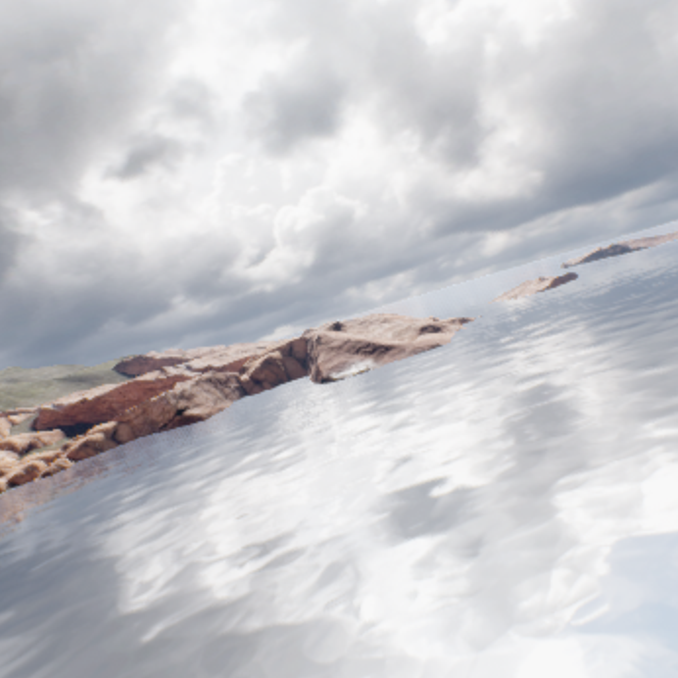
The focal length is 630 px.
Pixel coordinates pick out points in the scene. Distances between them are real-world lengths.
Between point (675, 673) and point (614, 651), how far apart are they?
2407mm

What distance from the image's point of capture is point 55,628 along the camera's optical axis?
146ft

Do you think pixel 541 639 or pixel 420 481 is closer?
pixel 541 639

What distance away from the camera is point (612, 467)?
42576 mm

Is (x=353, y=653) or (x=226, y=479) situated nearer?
(x=353, y=653)

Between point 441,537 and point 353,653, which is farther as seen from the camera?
point 441,537

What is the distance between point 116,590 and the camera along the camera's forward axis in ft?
158

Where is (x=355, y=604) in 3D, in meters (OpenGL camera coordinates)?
(0.87, -14.39, -34.76)

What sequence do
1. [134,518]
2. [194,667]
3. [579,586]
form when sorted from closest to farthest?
[579,586] < [194,667] < [134,518]

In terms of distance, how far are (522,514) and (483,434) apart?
20.2 metres

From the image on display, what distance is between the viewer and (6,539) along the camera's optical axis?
76.8m

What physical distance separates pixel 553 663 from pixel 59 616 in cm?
3645

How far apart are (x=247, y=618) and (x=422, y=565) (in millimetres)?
10536

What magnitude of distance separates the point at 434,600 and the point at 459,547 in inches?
222

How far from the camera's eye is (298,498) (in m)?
57.2

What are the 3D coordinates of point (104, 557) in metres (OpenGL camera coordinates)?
(-21.14, -19.68, -57.40)

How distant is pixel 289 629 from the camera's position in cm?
3426

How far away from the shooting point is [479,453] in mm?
54232

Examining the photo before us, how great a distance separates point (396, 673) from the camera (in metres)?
27.7

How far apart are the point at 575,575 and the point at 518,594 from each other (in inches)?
116

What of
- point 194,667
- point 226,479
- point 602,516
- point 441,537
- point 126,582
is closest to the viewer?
point 194,667

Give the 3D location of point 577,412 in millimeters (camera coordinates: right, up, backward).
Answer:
(21538, -6667, -57397)

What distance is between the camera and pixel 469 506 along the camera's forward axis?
43.4 metres
